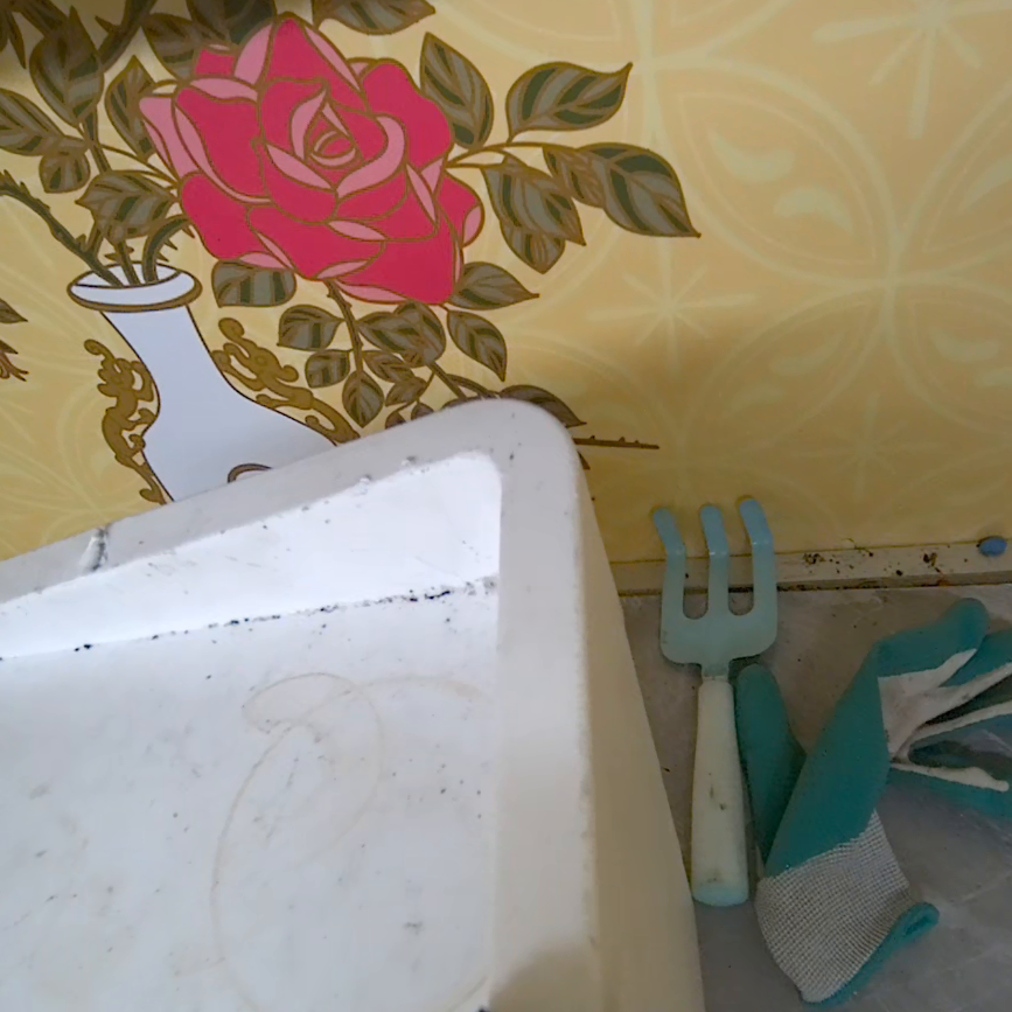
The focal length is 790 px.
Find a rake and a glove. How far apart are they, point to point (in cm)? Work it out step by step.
Rake: at (720, 740), depth ≈ 36.9 cm
Glove: at (838, 815), depth ≈ 31.9 cm
Gap in the image plane ≈ 4.1 cm
Depth gap = 36.9 − 31.9 = 5.0 cm
Straight-line distance = √(gap in the image plane² + depth gap²) = √(4.1² + 5.0²) = 6.5 cm
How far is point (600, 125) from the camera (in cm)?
28.7
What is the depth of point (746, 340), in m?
0.35
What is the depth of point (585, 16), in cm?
26.2
